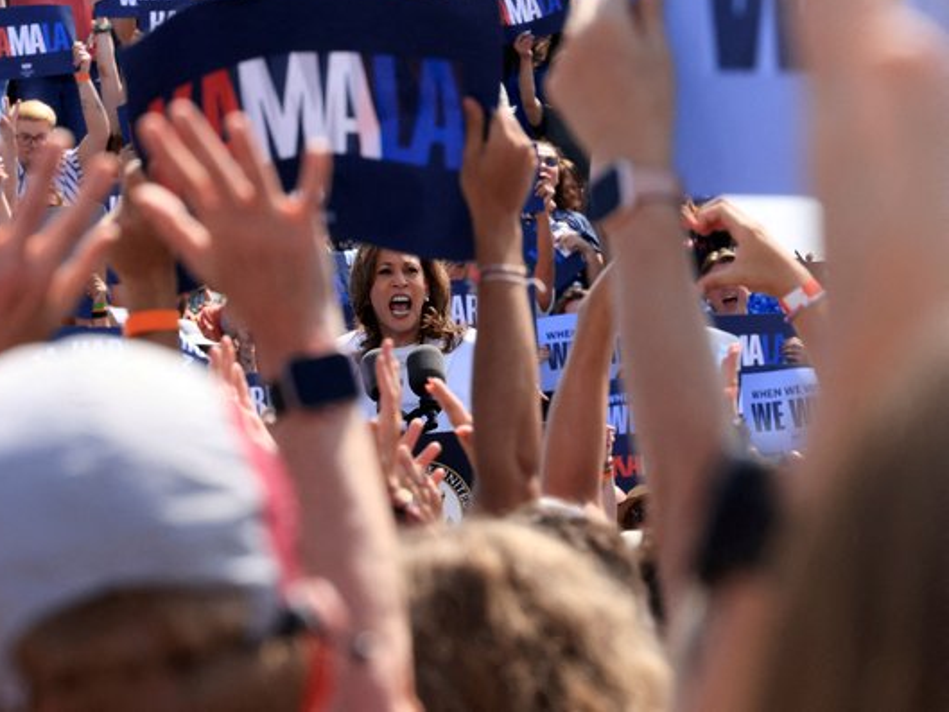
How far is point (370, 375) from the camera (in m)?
12.477
